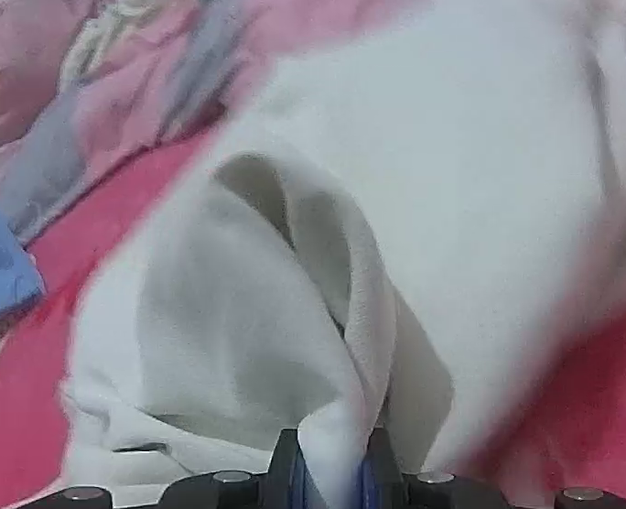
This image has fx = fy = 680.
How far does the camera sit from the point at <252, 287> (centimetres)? Close to 13.8cm.
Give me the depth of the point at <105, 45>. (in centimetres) Around 80.3cm.
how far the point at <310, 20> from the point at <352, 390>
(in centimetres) Around 49.0cm, point to point.
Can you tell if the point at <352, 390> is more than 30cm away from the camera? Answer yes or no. No.
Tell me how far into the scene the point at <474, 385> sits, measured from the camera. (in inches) The camera is 6.1in from the point at <474, 385>.
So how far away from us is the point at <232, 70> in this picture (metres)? The point at <232, 70> sits about 0.602m away.
